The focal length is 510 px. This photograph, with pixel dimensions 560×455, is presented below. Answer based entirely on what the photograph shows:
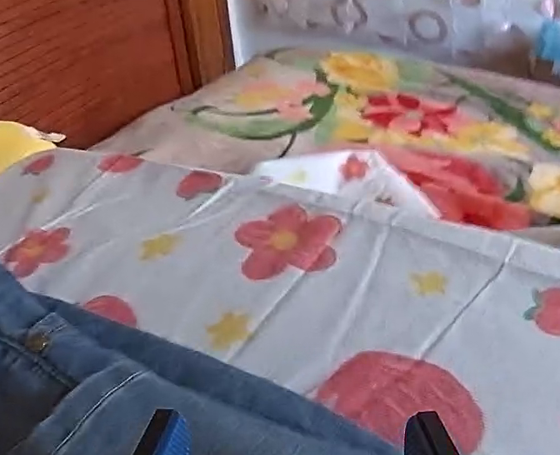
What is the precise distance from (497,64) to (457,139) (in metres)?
1.186

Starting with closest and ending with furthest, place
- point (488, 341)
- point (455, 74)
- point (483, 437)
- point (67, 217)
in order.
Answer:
point (483, 437)
point (488, 341)
point (67, 217)
point (455, 74)

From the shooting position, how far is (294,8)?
2.264m

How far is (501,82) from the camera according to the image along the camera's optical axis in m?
1.279

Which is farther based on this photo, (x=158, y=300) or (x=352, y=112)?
(x=352, y=112)

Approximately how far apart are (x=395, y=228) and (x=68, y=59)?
1.040m

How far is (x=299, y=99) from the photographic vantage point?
1158 mm

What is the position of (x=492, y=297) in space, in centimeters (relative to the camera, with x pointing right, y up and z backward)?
(10.9, -3.3, -25.8)

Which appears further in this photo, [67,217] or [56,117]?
[56,117]

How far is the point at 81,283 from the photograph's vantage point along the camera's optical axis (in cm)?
29.1

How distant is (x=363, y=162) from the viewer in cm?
80.2

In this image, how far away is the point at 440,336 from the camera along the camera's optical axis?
0.240m

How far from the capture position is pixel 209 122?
104.8cm

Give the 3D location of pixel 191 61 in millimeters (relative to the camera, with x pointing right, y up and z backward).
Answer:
(-252, 483, -1479)

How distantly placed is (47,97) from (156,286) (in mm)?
970

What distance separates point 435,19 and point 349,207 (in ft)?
6.348

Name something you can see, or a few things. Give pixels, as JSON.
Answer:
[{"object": "waistband button", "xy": [40, 343]}]

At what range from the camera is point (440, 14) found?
6.412 feet
